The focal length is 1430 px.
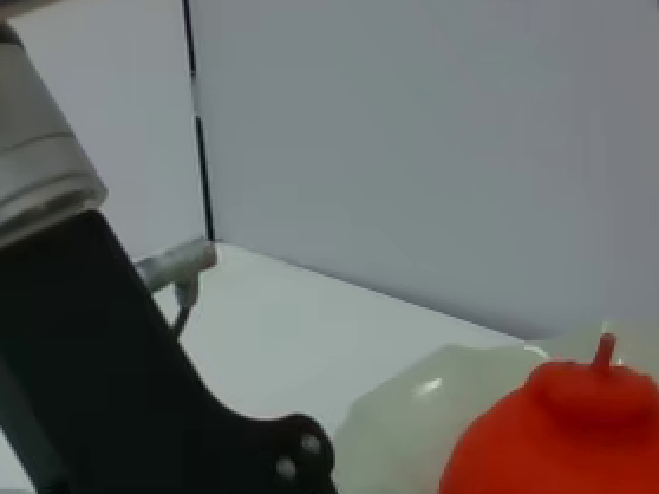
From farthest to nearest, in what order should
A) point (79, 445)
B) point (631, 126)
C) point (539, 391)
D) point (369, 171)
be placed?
point (369, 171) > point (631, 126) > point (539, 391) > point (79, 445)

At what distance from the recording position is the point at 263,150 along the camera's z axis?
35.81 inches

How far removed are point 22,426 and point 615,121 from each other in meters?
0.418

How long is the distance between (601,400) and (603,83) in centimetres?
24.0

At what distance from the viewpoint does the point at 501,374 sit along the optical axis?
538 mm

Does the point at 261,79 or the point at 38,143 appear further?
the point at 261,79

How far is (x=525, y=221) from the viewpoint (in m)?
0.717

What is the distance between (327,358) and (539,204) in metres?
0.129

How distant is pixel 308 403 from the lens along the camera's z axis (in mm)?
666

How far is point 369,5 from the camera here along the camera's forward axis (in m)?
0.788

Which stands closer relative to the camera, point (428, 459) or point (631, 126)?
point (428, 459)

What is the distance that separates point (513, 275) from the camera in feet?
2.399

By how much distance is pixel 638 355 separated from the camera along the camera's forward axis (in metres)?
0.550

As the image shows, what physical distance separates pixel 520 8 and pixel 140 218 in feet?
1.172

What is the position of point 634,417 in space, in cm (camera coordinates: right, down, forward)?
(9.4, 5.3, 45.3)

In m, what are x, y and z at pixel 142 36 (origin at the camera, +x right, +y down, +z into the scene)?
(-0.122, -0.138, 0.937)

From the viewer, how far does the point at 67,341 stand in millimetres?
298
